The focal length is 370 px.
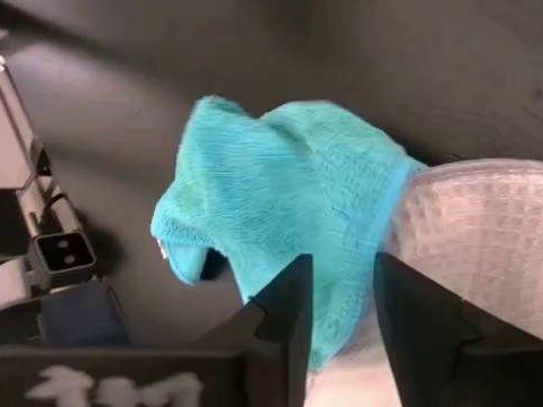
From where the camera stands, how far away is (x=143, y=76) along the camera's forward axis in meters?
0.334

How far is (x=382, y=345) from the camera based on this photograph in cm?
17.0

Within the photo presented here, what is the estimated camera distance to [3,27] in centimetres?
50.8

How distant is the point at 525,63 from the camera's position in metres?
0.154

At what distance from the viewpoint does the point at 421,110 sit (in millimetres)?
184

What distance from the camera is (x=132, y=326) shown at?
35.4cm

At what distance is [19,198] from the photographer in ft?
8.396

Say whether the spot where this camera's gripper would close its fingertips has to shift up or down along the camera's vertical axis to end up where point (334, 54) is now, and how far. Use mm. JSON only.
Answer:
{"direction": "up", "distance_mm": 108}

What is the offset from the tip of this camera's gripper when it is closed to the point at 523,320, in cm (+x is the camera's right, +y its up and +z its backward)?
(7.6, -2.6, -2.4)

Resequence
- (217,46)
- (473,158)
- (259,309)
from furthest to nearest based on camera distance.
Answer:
(217,46), (473,158), (259,309)

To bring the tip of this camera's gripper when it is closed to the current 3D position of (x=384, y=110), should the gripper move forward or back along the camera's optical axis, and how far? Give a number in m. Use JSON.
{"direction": "forward", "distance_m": 0.090}

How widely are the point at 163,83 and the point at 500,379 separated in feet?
1.054

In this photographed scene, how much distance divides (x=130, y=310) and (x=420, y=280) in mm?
331

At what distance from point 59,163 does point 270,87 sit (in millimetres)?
300

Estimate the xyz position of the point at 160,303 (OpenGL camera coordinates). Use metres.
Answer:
(-0.096, -0.087, -0.328)

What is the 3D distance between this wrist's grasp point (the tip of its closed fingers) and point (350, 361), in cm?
9.6

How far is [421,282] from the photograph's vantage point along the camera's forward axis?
8.0 centimetres

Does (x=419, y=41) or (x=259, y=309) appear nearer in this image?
(x=259, y=309)

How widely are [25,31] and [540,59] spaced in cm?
54.5

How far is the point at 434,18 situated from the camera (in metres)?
0.179

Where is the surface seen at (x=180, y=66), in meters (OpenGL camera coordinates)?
(-0.072, 0.110, -0.302)

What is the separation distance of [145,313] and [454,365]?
12.87 inches

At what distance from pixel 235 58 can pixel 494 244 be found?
209 millimetres

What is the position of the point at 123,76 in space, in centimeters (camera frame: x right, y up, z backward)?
(-13.5, 11.8, -35.2)

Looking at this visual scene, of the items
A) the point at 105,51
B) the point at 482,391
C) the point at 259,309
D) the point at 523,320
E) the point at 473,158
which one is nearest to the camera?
the point at 482,391

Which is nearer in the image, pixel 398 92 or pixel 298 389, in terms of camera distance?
pixel 298 389
